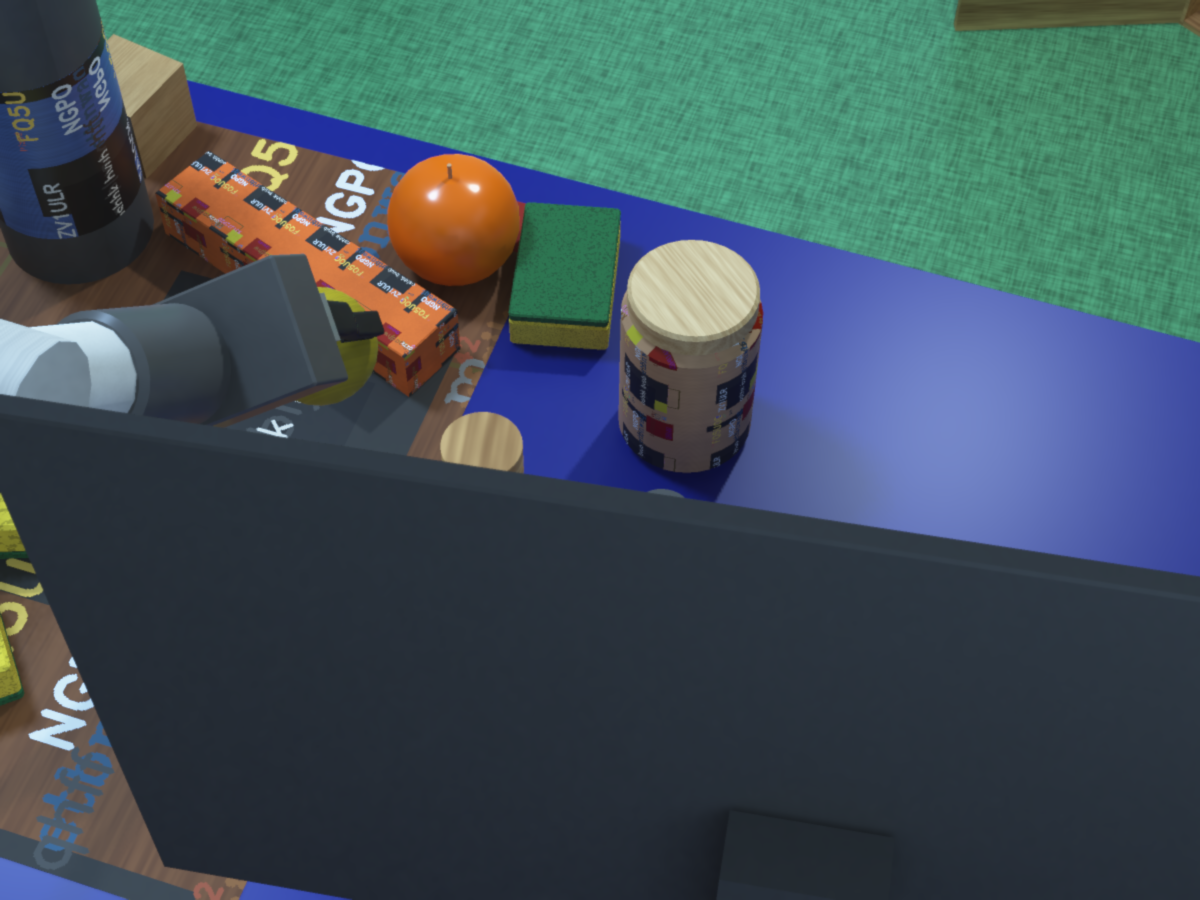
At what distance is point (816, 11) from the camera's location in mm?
2552

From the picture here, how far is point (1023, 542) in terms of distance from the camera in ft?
3.409

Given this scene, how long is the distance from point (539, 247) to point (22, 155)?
291 mm

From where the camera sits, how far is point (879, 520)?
1.047 metres

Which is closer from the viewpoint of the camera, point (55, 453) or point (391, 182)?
point (55, 453)

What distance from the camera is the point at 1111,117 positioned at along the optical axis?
2.442m

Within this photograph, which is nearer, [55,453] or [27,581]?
[55,453]

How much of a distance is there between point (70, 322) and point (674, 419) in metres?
0.362

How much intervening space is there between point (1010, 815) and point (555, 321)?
0.539 m

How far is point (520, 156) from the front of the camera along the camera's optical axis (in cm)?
239.6

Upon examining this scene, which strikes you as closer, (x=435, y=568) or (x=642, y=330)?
(x=435, y=568)

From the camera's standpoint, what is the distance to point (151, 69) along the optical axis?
1170 millimetres

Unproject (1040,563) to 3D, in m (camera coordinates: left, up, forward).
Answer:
(-0.115, -0.030, 0.504)

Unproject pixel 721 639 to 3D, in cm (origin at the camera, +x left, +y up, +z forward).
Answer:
(-3.5, -5.5, 55.7)

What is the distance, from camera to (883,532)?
0.510 meters

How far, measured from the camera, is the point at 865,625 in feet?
1.763

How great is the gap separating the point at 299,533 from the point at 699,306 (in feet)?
1.507
